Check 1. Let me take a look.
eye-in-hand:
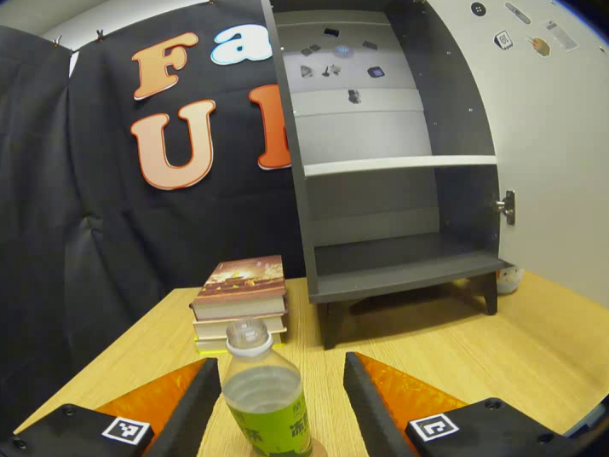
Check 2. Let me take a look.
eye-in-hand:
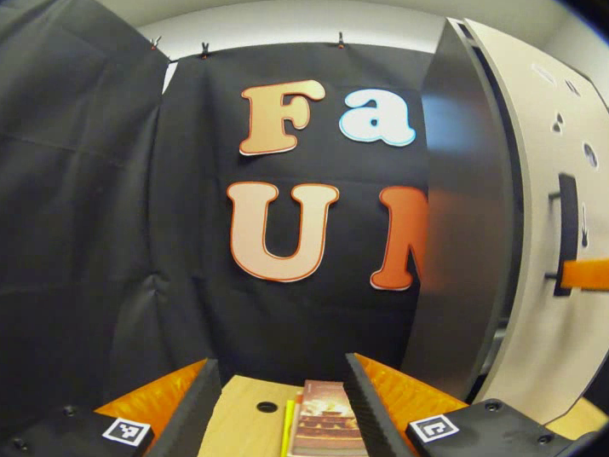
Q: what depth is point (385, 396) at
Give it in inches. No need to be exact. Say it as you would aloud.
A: four inches
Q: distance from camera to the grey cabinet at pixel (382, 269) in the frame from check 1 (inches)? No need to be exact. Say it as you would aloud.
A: eighteen inches
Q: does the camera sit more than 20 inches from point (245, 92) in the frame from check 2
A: yes
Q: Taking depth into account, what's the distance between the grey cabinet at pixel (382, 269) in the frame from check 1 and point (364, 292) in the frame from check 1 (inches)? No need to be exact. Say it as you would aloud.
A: three inches
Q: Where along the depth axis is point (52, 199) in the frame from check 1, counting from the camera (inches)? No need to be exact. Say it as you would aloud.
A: twenty-three inches
